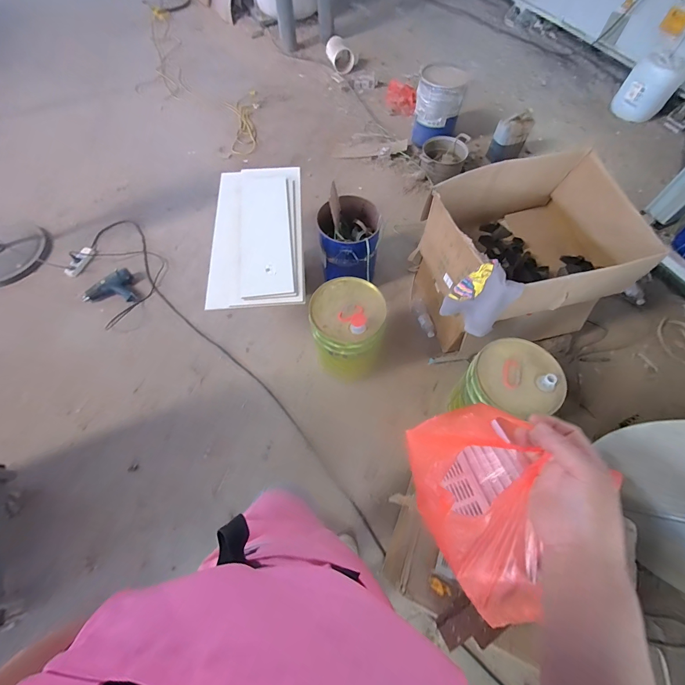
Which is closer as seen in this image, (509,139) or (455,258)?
(455,258)

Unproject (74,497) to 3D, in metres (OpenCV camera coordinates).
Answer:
(-0.956, 0.551, 1.167)

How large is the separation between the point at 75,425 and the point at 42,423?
11.8cm

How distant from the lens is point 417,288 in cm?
162.9

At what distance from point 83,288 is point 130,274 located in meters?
0.25

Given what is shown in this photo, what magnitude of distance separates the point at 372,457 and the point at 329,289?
0.68 metres

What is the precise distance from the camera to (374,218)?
1.44m

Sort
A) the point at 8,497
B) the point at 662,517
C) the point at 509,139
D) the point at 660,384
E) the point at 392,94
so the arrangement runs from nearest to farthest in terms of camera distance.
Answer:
the point at 662,517 < the point at 8,497 < the point at 660,384 < the point at 509,139 < the point at 392,94

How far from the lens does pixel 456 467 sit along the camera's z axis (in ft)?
1.75

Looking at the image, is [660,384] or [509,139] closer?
[660,384]

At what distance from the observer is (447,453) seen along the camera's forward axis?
45.1cm

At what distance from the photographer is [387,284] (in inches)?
66.90

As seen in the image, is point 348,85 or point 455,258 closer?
point 455,258

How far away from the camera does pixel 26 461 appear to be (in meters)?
1.23

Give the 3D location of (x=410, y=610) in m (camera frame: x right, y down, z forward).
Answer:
(0.228, 0.898, 1.096)

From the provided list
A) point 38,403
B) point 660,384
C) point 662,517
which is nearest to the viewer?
point 662,517

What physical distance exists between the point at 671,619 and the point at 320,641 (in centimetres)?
152.5

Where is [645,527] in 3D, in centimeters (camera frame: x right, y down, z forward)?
(97.7, 59.7, 105.7)

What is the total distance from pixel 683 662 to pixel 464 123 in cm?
263.6

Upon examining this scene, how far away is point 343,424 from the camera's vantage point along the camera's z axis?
137.7 centimetres

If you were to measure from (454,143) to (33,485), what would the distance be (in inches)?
101.03

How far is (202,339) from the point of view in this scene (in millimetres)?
1542

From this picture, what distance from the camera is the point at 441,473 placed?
43.6 centimetres
